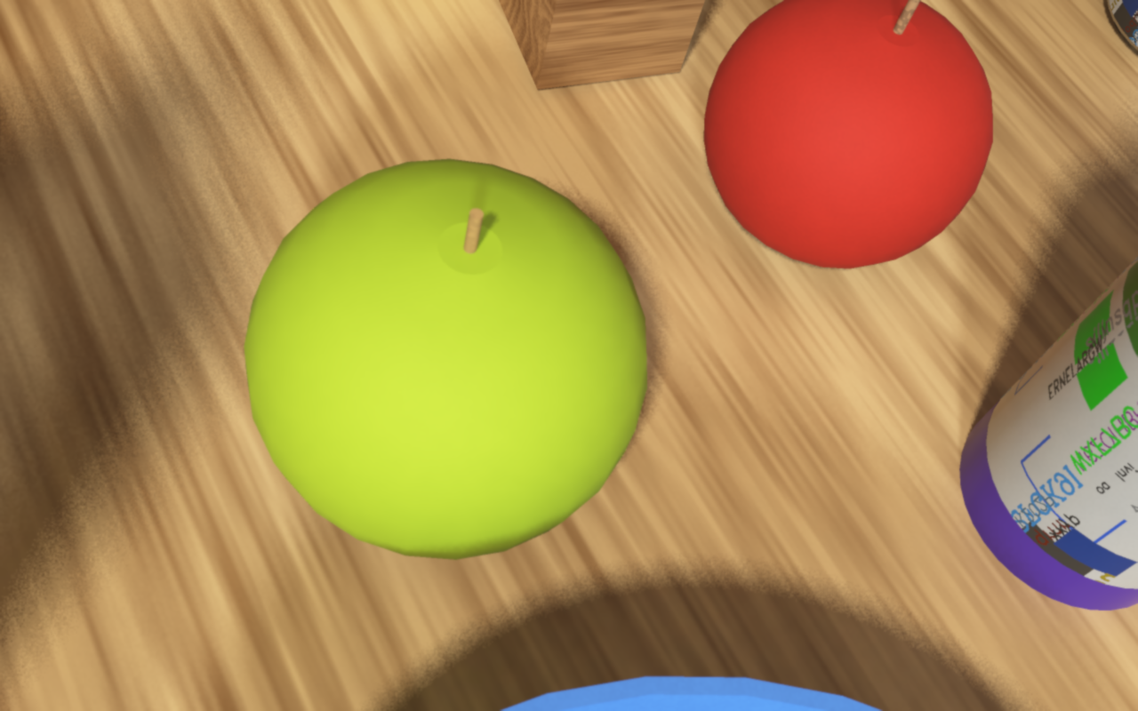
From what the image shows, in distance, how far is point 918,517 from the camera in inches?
11.75

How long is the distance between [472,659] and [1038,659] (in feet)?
0.444

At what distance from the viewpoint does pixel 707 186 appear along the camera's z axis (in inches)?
13.60

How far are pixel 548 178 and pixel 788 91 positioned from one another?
0.077 meters

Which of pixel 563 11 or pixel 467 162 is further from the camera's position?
pixel 563 11

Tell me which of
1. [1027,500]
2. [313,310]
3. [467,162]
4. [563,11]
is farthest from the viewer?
[563,11]

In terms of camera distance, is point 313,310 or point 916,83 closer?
point 313,310

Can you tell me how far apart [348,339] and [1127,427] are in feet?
0.523

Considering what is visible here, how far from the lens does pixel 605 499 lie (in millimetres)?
285

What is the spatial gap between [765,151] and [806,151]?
1.1 cm

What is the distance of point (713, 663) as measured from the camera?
10.56 inches

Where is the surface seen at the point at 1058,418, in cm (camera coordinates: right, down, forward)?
(10.9, 1.4, 26.5)

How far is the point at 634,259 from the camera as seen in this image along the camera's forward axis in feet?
1.069

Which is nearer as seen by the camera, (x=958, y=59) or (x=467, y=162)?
(x=467, y=162)

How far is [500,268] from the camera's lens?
8.64 inches

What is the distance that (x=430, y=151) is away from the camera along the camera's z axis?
0.333 meters

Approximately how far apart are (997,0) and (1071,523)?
0.222 meters

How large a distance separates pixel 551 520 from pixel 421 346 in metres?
0.049

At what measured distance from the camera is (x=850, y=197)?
0.948ft

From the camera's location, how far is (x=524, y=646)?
26.2 centimetres

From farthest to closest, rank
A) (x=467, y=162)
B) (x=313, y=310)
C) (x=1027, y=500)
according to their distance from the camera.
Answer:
(x=1027, y=500), (x=467, y=162), (x=313, y=310)

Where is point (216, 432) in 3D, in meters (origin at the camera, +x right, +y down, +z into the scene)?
(-0.082, 0.018, 0.276)

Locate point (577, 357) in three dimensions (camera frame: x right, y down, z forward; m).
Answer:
(0.002, 0.000, 0.221)
